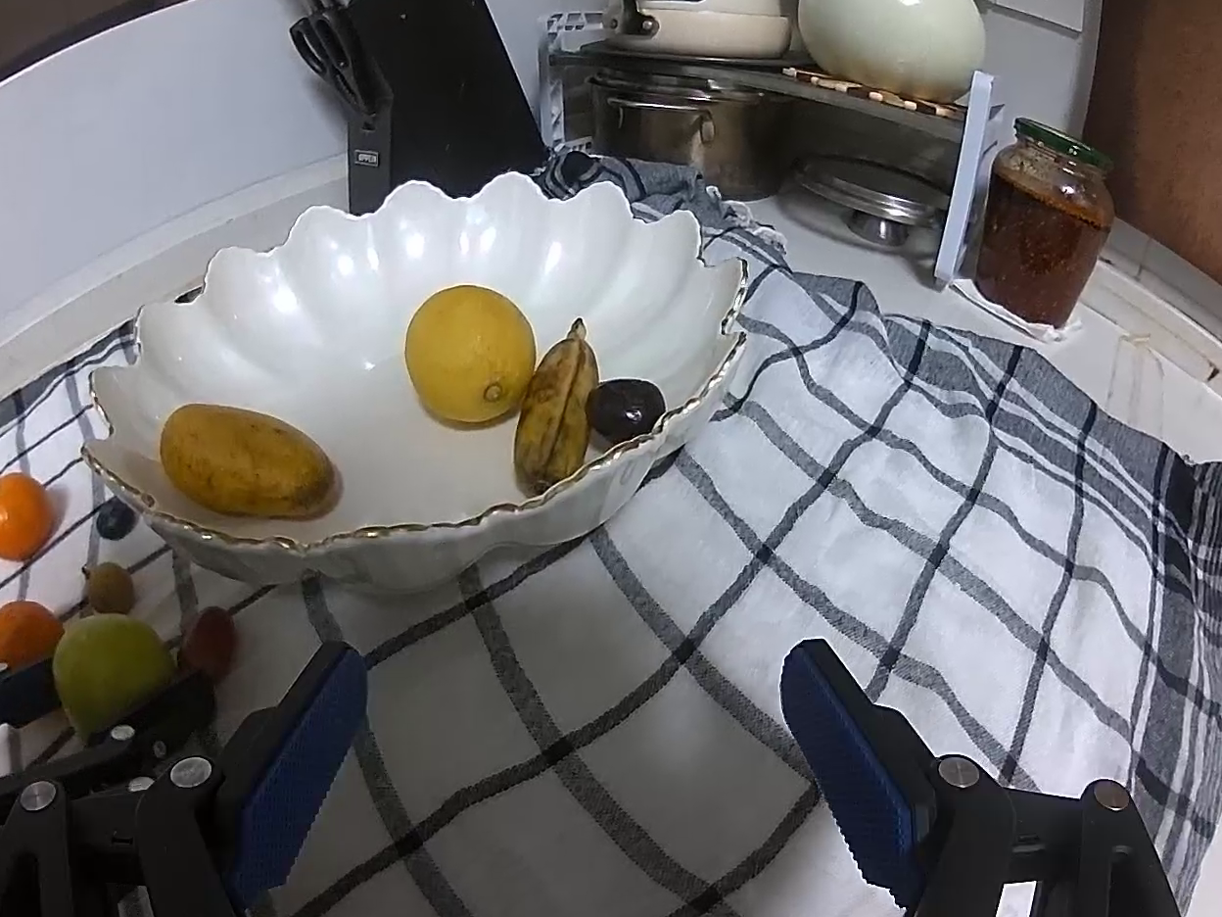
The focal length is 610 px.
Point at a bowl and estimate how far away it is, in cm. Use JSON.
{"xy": [295, 329], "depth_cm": 31.0}
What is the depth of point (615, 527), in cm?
22.6
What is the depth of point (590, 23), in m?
0.474
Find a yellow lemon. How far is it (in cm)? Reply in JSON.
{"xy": [468, 338], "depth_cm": 22.6}
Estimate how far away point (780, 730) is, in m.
0.165
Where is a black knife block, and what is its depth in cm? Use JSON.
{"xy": [452, 121], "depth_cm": 40.4}
